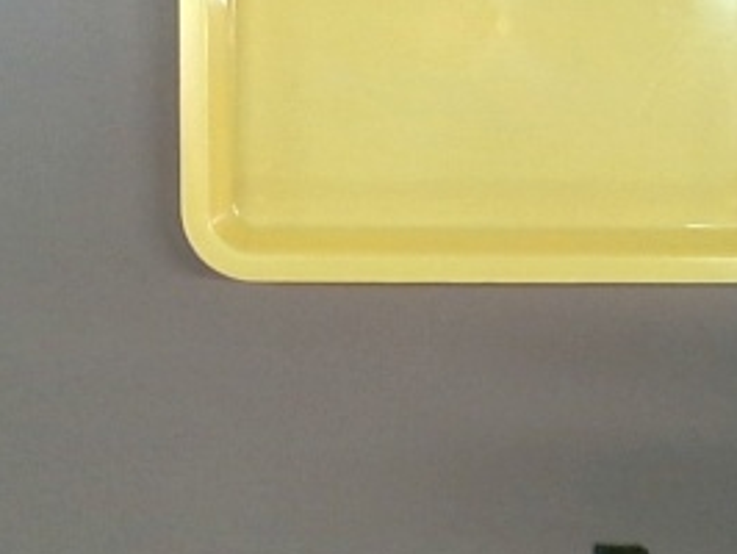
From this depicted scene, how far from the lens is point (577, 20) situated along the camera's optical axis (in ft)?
1.840

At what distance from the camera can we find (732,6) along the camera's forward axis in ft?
1.843

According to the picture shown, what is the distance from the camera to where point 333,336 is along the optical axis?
0.591 m

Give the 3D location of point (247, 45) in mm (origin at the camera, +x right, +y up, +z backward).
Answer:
(-64, 123, -559)

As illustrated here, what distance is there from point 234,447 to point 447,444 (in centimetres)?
11.8

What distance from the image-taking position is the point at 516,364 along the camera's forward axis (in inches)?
23.48

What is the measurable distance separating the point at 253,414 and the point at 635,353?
0.697 feet

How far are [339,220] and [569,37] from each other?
157 mm

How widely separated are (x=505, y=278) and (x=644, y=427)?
4.79 inches

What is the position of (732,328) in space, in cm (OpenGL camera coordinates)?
(20.0, -2.7, -59.5)

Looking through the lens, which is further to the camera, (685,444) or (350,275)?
(685,444)

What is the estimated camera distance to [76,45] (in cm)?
55.7

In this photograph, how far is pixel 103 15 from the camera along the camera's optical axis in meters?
0.554

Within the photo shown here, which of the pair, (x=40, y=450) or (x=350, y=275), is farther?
(x=40, y=450)

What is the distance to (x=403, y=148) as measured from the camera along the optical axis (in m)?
0.572

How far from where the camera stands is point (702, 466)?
0.610 m

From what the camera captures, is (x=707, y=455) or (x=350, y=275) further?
(x=707, y=455)

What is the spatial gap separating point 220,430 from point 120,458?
58 mm

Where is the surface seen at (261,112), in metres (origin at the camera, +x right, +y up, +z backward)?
(-0.057, 0.088, -0.566)

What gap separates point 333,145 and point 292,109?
0.096ft

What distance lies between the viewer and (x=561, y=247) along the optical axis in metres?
0.572
